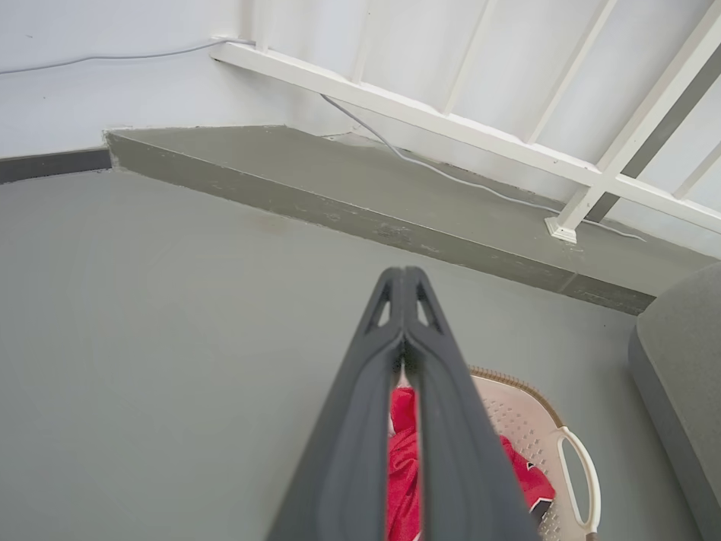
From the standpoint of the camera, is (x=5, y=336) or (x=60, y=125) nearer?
(x=5, y=336)

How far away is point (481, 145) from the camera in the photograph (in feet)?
2.512

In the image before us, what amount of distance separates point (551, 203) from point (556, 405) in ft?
2.056

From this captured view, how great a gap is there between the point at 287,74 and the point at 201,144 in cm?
22.6

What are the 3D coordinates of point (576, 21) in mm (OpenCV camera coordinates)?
(494, -571, 776)

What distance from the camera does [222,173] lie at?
0.744 m

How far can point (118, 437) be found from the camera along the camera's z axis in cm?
44.7

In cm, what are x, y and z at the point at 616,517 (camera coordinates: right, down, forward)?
(37.7, 36.7, 51.5)

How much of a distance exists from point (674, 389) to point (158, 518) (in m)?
0.737

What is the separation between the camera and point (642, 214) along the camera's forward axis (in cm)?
104.2

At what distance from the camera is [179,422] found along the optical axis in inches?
18.66

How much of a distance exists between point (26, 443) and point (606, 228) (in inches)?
49.51

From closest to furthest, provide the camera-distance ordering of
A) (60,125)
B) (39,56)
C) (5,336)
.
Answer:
(5,336)
(39,56)
(60,125)

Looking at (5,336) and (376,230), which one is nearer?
(5,336)

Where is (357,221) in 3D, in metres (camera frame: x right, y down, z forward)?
(-0.005, -0.104, 0.779)

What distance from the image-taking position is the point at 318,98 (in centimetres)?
89.6

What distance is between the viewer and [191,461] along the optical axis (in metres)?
0.449

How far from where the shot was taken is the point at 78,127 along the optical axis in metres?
0.680

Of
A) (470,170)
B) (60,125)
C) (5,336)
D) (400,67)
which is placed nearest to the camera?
(5,336)

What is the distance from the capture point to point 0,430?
42.2cm

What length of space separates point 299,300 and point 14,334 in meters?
0.379

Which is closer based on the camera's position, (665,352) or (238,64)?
(665,352)

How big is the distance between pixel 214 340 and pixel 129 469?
18.5 centimetres
